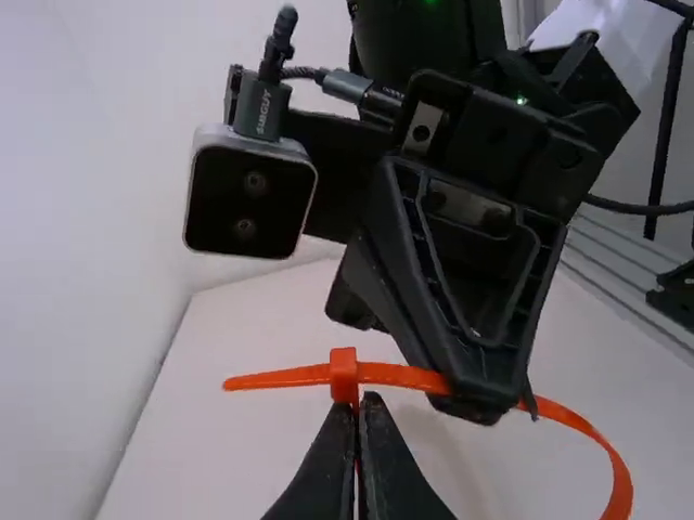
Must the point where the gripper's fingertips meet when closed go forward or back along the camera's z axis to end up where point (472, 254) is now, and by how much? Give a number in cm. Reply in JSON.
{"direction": "forward", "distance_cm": 4.6}

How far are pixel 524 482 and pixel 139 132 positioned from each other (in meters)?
0.806

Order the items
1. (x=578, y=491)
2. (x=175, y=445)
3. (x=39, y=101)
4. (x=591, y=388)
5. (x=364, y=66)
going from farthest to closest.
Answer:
(x=39, y=101) → (x=175, y=445) → (x=591, y=388) → (x=578, y=491) → (x=364, y=66)

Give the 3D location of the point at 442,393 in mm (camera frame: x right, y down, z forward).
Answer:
(18, 28, 90)

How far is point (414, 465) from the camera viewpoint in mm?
64

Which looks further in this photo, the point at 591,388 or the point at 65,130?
the point at 65,130

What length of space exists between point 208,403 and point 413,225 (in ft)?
1.799

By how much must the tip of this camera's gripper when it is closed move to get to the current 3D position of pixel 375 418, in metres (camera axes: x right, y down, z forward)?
(0.003, -0.006, -0.017)

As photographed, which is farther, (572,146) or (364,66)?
(364,66)

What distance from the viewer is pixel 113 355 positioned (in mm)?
596

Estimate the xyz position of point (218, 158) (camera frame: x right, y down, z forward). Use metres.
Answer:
(-0.044, -0.034, 0.136)

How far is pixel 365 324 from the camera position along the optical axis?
0.176 metres

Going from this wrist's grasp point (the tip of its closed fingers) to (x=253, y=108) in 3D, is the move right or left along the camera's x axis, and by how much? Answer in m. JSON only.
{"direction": "left", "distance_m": 0.034}

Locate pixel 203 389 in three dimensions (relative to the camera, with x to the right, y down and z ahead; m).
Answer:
(-0.222, 0.182, 0.612)

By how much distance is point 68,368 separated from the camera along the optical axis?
501 millimetres

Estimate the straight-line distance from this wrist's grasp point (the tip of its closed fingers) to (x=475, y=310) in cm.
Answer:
6.3

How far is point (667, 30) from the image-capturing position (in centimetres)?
24.1

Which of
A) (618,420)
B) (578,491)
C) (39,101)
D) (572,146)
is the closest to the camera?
(572,146)

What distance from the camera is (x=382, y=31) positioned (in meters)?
0.199

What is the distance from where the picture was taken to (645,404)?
1.403 ft

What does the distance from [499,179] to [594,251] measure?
1.933 ft

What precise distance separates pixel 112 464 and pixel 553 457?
513mm

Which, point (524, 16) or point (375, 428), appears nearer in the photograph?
point (375, 428)

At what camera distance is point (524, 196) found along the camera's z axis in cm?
14.4

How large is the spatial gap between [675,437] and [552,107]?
0.359m

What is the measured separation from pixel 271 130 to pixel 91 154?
26.99 inches

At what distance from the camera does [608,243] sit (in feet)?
2.169
